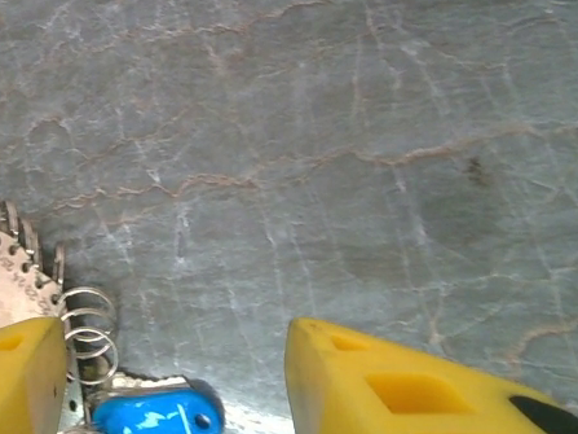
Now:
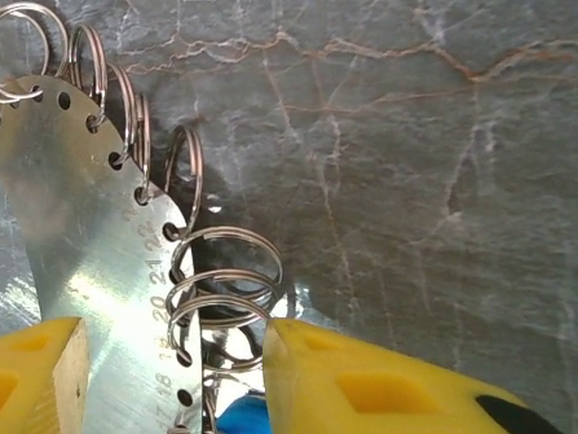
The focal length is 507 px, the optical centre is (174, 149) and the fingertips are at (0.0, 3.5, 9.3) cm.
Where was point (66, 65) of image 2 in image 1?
out of view
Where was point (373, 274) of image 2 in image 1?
[156, 300]
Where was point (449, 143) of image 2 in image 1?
[171, 225]
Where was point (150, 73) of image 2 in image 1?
[42, 219]
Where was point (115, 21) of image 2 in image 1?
[23, 196]
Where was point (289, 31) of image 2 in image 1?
[101, 188]
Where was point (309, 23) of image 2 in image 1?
[109, 182]
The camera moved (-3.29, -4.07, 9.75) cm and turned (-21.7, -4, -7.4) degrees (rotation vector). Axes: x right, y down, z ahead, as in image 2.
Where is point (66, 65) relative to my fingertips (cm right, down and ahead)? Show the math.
Match in image 1: out of view, so can't triangulate
Estimated depth ≈ 12.3 cm
Right of the camera = (x - centre x) · depth / focal length = (66 - 174) · 12.3 / 507 = -2.6 cm
Down from the camera = (y - centre y) · depth / focal length = (65 - 149) · 12.3 / 507 = -2.0 cm
From the fingertips = (right, down, depth) - fingertips = (-2.6, -2.0, 12.3) - (0.0, 3.5, 9.3) = (-2.6, -5.5, 3.0) cm
Is that point where the fingertips would close? no
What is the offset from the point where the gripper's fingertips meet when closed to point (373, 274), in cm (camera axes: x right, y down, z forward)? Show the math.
Match in image 1: (156, 300)
Lens distortion: small
With the camera's turn undone = (156, 300) rotated by (21.7, 4, 7.4) degrees = (185, 103)
Parallax in x = 185 - 373 = -188 px
Pixels from centre = 185 - 174 = 11 px
Depth = (focal length · move right - pixels from centre · move ahead) / parallax = (507 · (-3.29) - 11 · 9.75) / (-188) = (-1668.03 - 107.25) / (-188) = -1775.28 / (-188) = 9.4 cm
Right of the camera = (x - centre x) · depth / focal length = (373 - 174) · 9.4 / 507 = 3.7 cm
Down from the camera = (y - centre y) · depth / focal length = (274 - 149) · 9.4 / 507 = 2.3 cm
From the fingertips = (right, down, depth) - fingertips = (3.7, 2.3, 9.4) - (0.0, 3.5, 9.3) = (3.7, -1.2, 0.1) cm
Is that point where the fingertips would close? maybe
